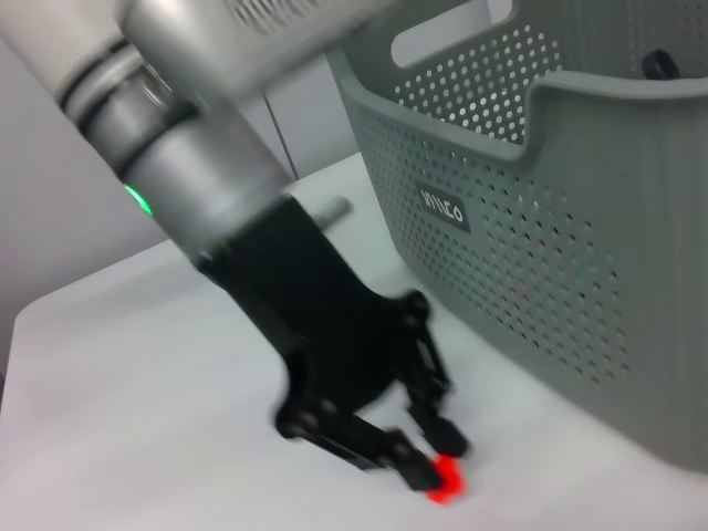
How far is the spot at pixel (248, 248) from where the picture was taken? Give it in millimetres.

The camera is 262mm from the spot at pixel (248, 248).

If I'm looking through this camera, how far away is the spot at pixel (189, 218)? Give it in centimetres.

Roughly 26.4cm from the viewpoint.

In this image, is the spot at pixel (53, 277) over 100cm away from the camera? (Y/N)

N.

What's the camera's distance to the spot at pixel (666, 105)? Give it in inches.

Looks like 7.9in.

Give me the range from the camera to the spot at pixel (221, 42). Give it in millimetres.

I'd say 235mm.

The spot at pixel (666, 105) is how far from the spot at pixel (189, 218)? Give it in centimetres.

It's about 17.3cm.

